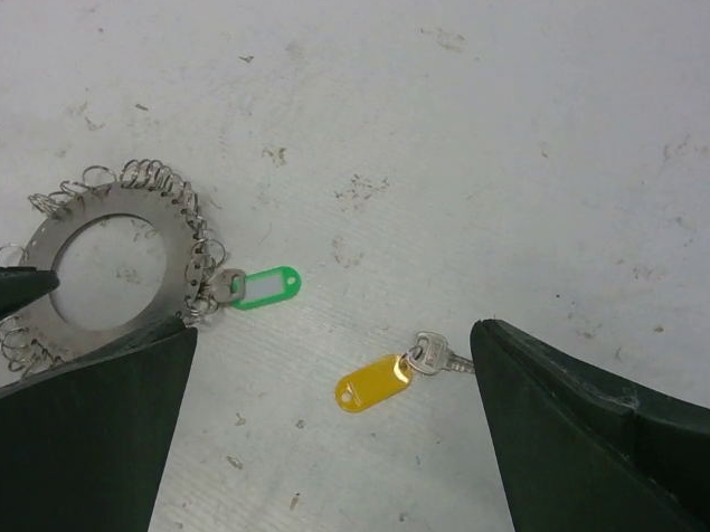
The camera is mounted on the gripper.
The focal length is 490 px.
Report the point-to-point distance between point (371, 46) and point (204, 458). I need it in cm. Use a full sentence.
The straight-line distance between point (371, 46) and point (204, 458) is 31.8 cm.

Distance, point (83, 244) to point (393, 181)? I need it in cm. Use a full sentence.
The actual distance between point (83, 244) and point (393, 181) is close to 22.6 cm.

Give me the depth of point (83, 244). I need it in cm. Use a full sentence.
Relative to the camera, point (83, 244) sits at a depth of 34.2 cm.

So is point (371, 46) further from the camera than 70 cm, would you say? Write 1 for yes and 0 for no.
0

I'd like the distance from the camera to point (605, 347). I need it in cm. Use a full sentence.
The distance between the lens and point (605, 347) is 29.1 cm.

how much behind point (189, 456) is point (249, 181)
I need it in cm. Use a full sentence.
Relative to point (189, 456), point (249, 181) is further back by 5.9 cm.

Depth to point (204, 458), please. I need it in cm. Use a full sentence.
The camera is separated from point (204, 458) by 28.8 cm.

Quick one: depth of point (393, 181)? I need it in cm. Use a full sentence.
The estimated depth of point (393, 181) from the camera is 33.8 cm.

